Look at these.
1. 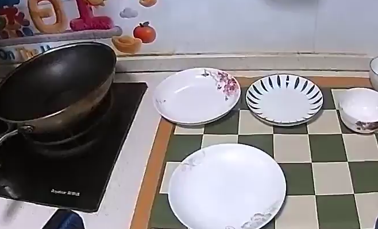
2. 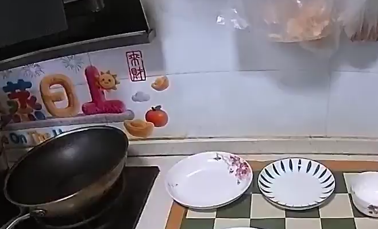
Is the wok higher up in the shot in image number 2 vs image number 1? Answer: no
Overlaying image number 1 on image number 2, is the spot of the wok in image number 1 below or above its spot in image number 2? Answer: above
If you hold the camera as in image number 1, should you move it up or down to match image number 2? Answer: up
